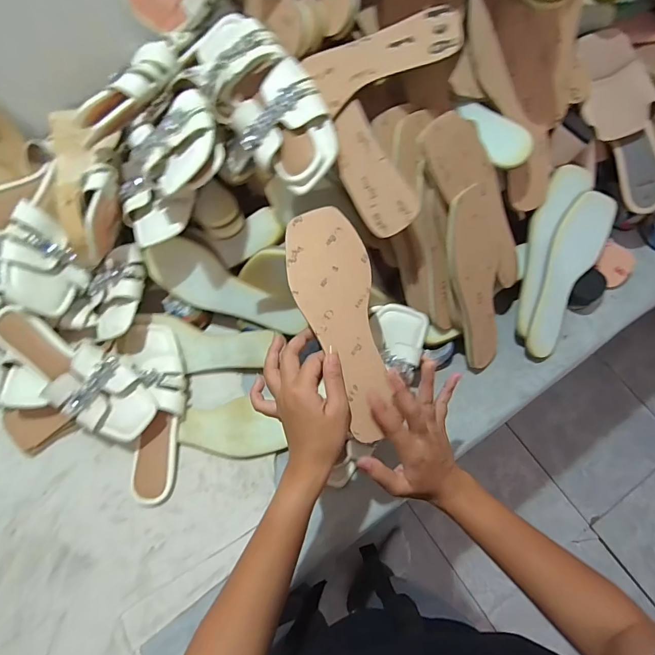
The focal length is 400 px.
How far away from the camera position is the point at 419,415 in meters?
0.353

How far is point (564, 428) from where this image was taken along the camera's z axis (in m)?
1.183

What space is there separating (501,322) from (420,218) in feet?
0.722

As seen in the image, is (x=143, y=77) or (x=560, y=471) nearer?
(x=143, y=77)

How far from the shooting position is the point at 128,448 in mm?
570

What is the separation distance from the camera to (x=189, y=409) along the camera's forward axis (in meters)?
0.572

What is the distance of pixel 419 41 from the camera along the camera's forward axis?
16.50 inches

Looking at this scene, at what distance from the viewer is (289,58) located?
448mm

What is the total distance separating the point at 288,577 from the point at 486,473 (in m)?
1.015

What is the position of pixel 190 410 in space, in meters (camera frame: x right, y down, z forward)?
(-0.186, 0.117, 0.572)

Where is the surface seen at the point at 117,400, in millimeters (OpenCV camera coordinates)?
(-266, 96, 543)

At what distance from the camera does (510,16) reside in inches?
18.11

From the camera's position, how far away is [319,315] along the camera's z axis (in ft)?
1.282

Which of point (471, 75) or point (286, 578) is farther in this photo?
point (471, 75)

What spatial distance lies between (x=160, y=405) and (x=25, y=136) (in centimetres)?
40.2

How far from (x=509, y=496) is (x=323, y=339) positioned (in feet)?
3.550

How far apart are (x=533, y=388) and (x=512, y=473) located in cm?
77.6

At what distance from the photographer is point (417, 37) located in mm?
420

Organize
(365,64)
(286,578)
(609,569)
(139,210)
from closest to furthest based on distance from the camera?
(286,578) < (365,64) < (139,210) < (609,569)

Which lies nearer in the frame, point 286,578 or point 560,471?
point 286,578

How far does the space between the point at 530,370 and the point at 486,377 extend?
6.4 centimetres

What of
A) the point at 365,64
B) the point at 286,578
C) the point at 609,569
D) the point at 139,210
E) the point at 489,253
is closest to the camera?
the point at 286,578

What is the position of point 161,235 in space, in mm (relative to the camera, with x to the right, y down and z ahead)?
(-203, -112, 532)
